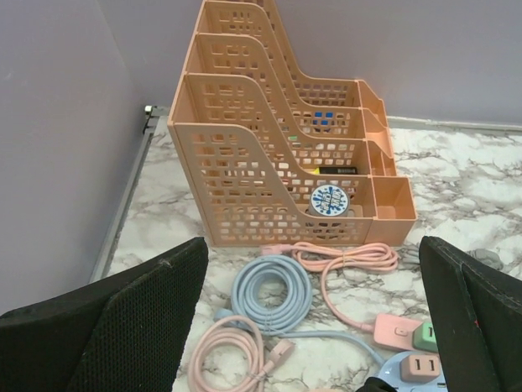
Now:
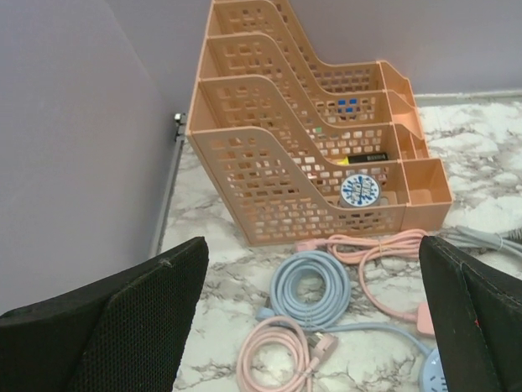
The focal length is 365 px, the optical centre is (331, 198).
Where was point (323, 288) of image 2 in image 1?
[285, 293]
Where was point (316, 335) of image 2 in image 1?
[274, 339]
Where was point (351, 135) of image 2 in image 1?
[324, 147]
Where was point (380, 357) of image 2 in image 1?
[335, 365]
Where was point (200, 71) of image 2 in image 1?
[187, 65]
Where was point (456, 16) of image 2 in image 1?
[432, 48]
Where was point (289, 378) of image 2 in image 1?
[241, 381]
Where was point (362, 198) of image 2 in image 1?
[331, 208]
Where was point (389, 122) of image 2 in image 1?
[362, 138]
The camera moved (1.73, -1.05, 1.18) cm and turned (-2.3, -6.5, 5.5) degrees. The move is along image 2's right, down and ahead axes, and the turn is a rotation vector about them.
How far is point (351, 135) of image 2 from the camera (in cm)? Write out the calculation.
Match in image 1: (324, 147)
Lens distortion: small
Corrected for the turn = (324, 147) rotated by (2.3, 6.5, -5.5) degrees = (360, 131)
Parallax in x = 360 − 351 = 9 px, too small to triangulate
Depth by eye ≈ 64.3 cm
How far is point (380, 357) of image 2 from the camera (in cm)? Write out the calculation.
Match in image 1: (335, 365)
Lens distortion: small
Corrected for the turn = (335, 365) rotated by (2.3, 6.5, -5.5) degrees = (391, 346)
Parallax in x = 391 − 380 = 11 px
Pixels from centre = 391 − 331 = 60 px
Depth = (focal length × move right − pixels from centre × move ahead) ÷ parallax = (365 × 1.73 − 60 × 1.18) ÷ 11 = (631.45 − 70.8) ÷ 11 = 560.65 ÷ 11 = 51.0 cm
